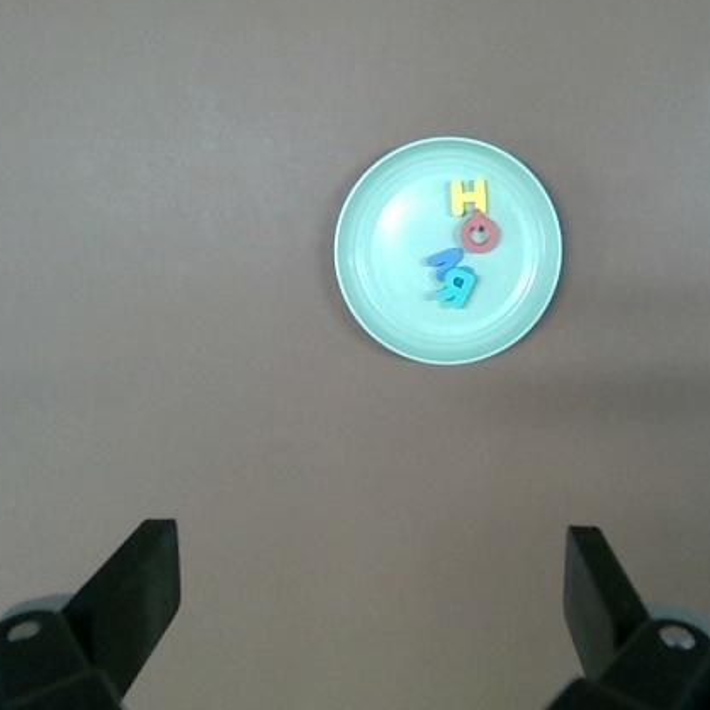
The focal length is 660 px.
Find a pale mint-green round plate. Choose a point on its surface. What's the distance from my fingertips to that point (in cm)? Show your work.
Where the fingertips would meet: pixel (373, 558), depth ≈ 16.4 cm
Pale mint-green round plate: pixel (396, 221), depth ≈ 59.6 cm
Forward = object depth - fingertip depth = 59.6 - 16.4 = 43.2 cm
Right of the fingertips ≈ -0.6 cm
Down from the fingertips ≈ -14.2 cm
Total distance = √(forward² + right² + down²) = √(43.2² + (-0.6)² + (-14.2)²) = 45.5 cm
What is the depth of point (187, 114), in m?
0.592
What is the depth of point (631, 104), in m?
0.583
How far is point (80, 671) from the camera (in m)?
0.101
